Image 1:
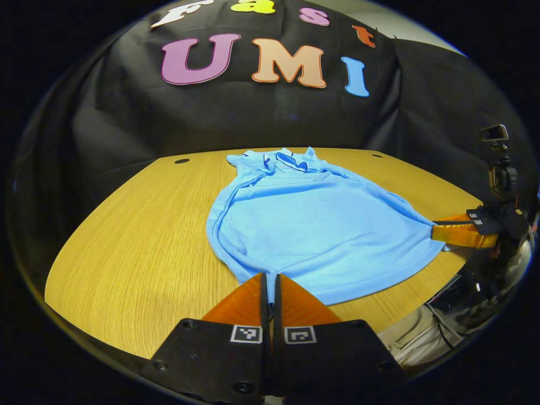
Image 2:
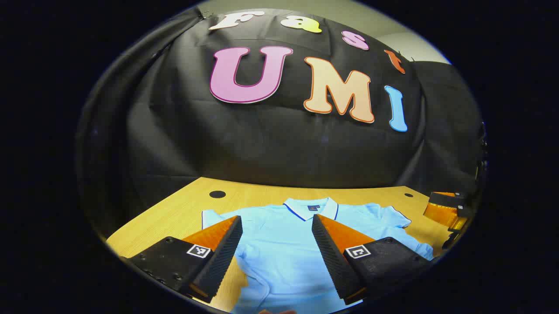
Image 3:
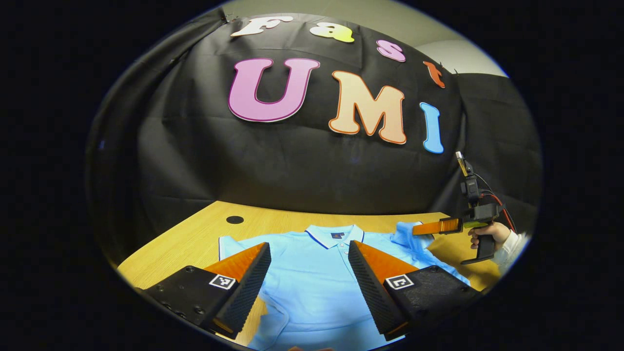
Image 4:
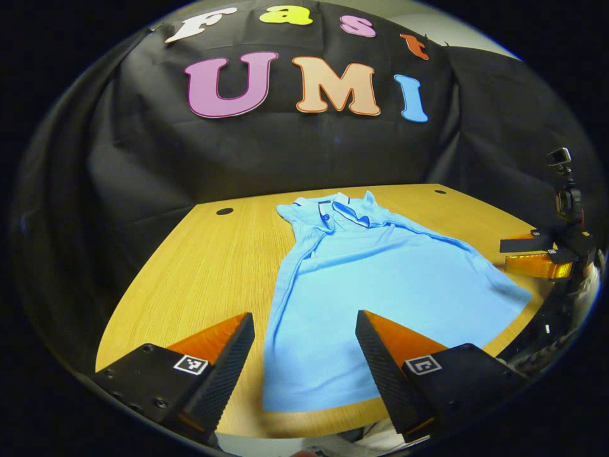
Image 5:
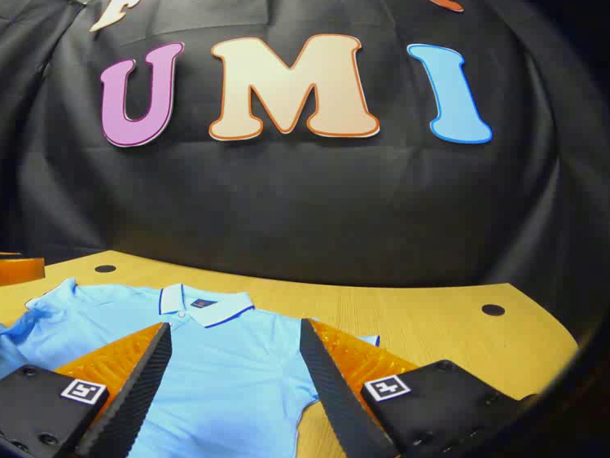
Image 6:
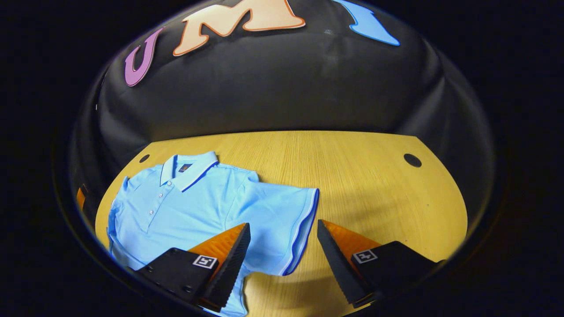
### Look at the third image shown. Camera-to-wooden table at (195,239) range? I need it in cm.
25.5 cm

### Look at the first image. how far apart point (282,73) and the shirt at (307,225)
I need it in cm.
71.9 cm

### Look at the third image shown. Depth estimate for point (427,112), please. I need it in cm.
52.7 cm

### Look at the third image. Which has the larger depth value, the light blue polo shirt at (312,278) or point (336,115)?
point (336,115)

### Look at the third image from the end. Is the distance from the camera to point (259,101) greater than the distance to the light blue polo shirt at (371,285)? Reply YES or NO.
YES

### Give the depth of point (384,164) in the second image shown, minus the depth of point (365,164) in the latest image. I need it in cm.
26.5 cm

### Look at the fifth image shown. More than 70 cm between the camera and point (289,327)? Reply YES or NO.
NO

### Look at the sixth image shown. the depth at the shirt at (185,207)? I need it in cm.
19.1 cm

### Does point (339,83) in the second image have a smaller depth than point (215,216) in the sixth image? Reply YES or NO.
NO

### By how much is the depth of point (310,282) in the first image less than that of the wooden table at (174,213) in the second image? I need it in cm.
9.1 cm

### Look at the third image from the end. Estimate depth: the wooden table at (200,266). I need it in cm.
32.0 cm

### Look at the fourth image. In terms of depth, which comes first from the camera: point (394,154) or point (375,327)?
point (375,327)

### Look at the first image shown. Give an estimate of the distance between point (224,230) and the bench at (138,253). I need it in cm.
11.9 cm

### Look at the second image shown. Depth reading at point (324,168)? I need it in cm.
53.8 cm

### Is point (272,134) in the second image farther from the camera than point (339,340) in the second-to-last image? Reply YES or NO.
YES

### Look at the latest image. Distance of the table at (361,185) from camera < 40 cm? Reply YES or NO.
YES

